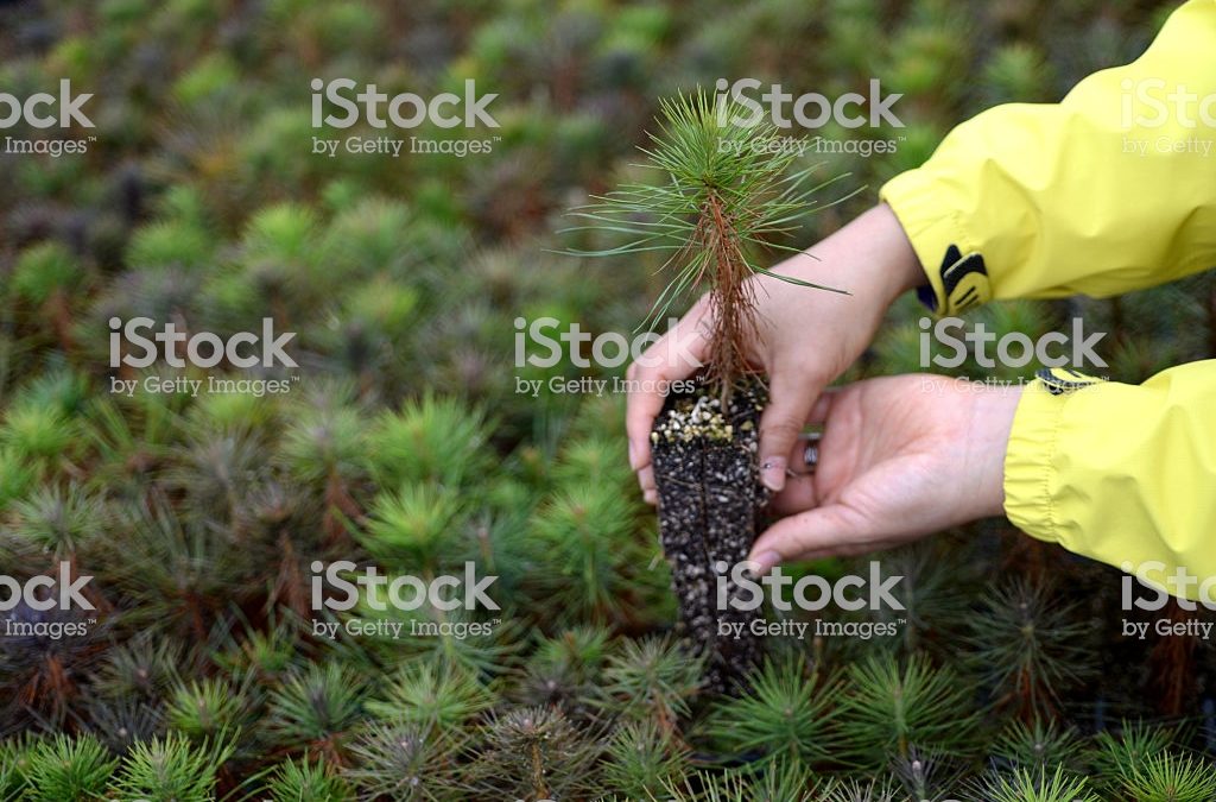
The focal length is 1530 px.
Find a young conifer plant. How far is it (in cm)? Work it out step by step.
Position in the image: (720, 261)
Edges: (705, 96), (710, 686)
Size in pixels = √((710 − 705)² + (686 − 96)²) = 590 px
Actual size ≈ 26.9 cm
Distance = focal length × actual size / size in pixels = 1530 × 26.9 / 590 = 69.8 cm
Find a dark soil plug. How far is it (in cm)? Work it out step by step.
Position in the image: (711, 517)
Edges: (704, 391), (716, 693)
Size in pixels = √((716 − 704)² + (693 − 391)²) = 302 px
Actual size ≈ 14.0 cm
Distance = focal length × actual size / size in pixels = 1530 × 14.0 / 302 = 70.9 cm
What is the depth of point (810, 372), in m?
0.715
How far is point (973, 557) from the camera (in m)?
0.788
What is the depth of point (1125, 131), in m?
0.697
